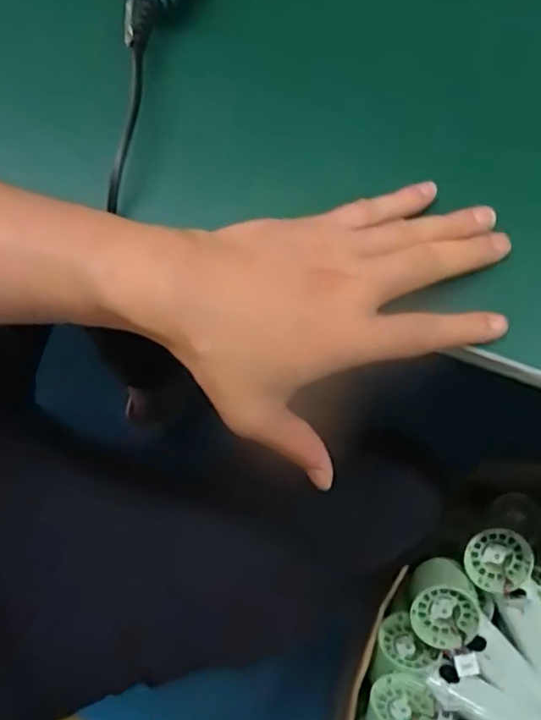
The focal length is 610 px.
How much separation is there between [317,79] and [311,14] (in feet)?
0.156

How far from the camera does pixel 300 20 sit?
0.504 meters

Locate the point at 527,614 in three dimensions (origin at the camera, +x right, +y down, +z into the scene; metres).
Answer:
(0.261, 0.259, 0.582)

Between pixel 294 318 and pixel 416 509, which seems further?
pixel 416 509

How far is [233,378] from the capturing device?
30.8cm

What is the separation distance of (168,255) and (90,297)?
43 mm

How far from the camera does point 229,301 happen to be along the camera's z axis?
30.5 centimetres

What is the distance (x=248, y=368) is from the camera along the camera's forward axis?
0.307 m

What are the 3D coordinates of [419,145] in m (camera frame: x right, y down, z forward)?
(0.136, -0.189, 0.557)

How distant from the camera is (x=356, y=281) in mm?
311

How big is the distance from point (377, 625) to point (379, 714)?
0.275 ft

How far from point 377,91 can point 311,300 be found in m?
0.311

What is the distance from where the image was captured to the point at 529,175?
0.540 metres

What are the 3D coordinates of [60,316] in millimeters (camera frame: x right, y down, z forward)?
(-108, -21, 331)

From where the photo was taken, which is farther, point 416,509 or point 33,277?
point 416,509

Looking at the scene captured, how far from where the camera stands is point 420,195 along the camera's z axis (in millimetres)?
351

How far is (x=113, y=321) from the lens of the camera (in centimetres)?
32.1

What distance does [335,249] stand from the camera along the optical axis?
31.9 cm

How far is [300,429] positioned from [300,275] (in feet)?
0.265

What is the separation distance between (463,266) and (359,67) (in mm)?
275
